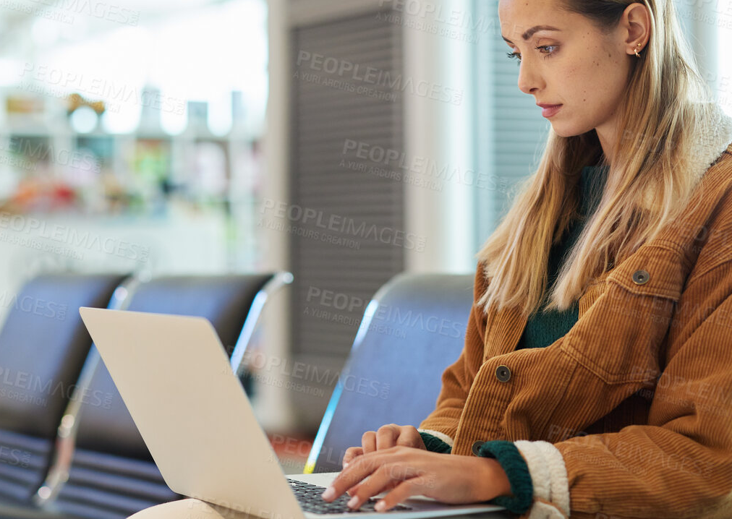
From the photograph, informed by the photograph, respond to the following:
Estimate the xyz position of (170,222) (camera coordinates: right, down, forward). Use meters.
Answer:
(-1.15, -0.21, 6.85)

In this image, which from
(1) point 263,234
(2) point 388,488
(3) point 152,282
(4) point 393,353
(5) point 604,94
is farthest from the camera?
(1) point 263,234

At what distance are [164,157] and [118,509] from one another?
6514 mm

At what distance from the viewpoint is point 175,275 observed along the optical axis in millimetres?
2400

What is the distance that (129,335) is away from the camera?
123cm

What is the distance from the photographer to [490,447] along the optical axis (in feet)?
3.88

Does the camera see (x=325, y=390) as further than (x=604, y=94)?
Yes

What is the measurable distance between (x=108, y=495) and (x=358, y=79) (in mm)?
2449

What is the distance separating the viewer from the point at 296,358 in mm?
4594

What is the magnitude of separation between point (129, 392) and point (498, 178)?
2.91 metres

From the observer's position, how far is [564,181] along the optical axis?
152 cm

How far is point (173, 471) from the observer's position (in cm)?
134

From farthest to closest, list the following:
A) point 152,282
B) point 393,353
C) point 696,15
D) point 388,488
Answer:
point 696,15 → point 152,282 → point 393,353 → point 388,488

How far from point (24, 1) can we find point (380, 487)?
14.1 metres

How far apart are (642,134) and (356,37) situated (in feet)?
10.3

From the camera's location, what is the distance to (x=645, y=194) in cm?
131

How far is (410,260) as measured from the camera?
4.16 m

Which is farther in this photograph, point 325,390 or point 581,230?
point 325,390

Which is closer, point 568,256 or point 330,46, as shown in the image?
point 568,256

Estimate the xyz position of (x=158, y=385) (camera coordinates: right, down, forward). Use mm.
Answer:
(-221, 134, 1242)

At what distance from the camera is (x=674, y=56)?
1372 millimetres

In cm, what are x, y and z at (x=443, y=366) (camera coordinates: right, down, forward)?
(12, 16, 175)

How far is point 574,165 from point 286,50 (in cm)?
323
